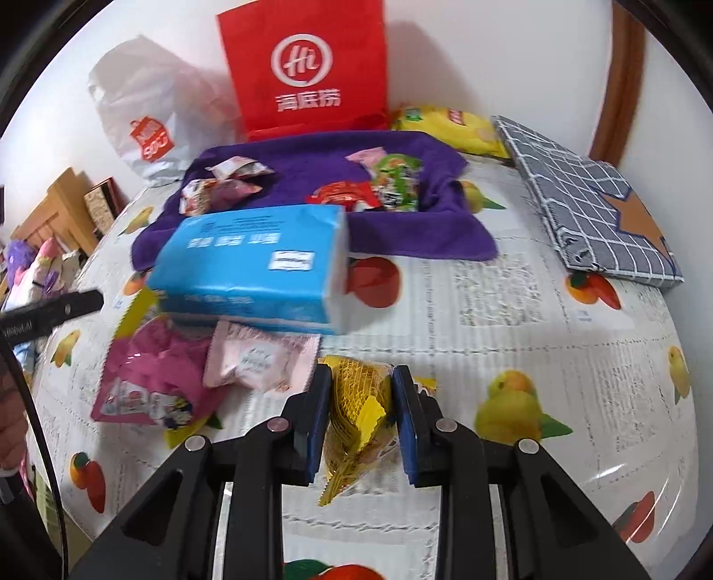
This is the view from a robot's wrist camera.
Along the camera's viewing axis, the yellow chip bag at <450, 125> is 34cm out.
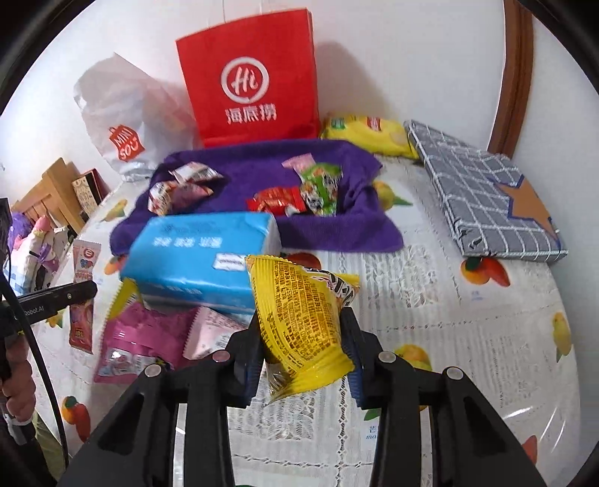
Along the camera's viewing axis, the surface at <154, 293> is 19cm out.
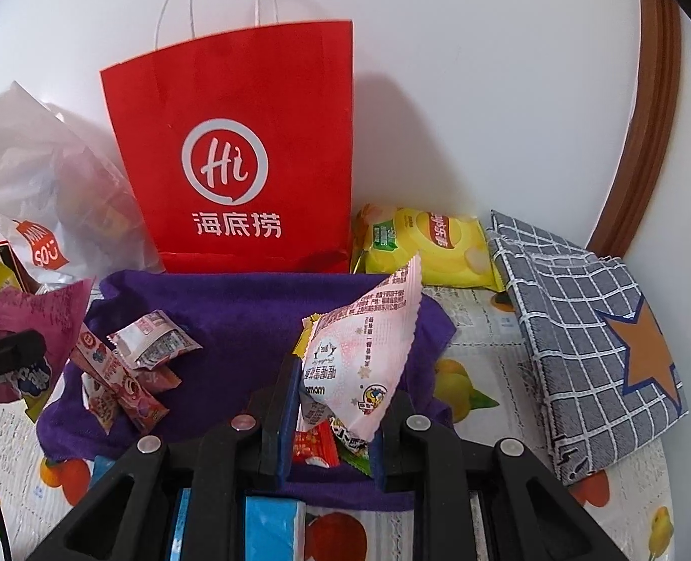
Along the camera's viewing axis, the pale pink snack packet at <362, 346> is 9cm out.
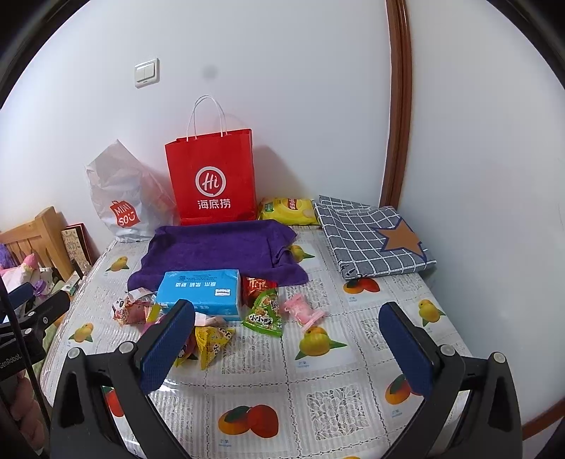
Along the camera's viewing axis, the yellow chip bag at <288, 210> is 64cm out.
